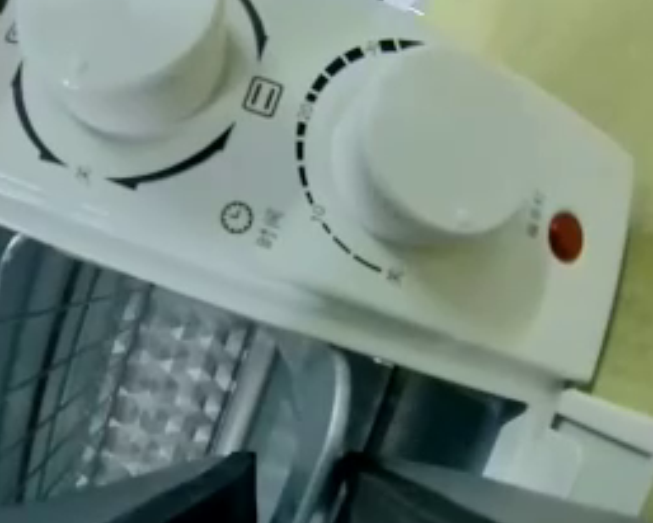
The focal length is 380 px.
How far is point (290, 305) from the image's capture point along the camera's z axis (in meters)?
0.08

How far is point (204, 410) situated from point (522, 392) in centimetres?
28.6

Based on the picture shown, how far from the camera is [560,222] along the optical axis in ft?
0.29

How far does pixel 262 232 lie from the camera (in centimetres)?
7.3

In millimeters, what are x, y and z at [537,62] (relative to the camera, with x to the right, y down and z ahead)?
(128, -120, 204)

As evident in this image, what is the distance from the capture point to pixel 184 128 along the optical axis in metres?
0.07

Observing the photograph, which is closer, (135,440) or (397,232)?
(397,232)

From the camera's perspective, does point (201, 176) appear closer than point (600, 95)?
Yes

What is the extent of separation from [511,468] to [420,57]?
10.5 centimetres

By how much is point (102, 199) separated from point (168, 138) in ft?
0.06

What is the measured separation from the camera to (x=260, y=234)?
72 millimetres

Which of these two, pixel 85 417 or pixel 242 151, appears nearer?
pixel 242 151

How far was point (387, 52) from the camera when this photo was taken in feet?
0.26

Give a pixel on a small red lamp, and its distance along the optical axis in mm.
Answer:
(565,239), 90 mm

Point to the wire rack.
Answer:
[52, 341]

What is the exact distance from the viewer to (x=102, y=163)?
0.07 metres

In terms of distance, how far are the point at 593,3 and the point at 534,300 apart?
0.627 ft

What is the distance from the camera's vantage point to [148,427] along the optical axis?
0.989ft

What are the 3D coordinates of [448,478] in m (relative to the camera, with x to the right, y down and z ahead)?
(0.031, 0.054, 0.087)
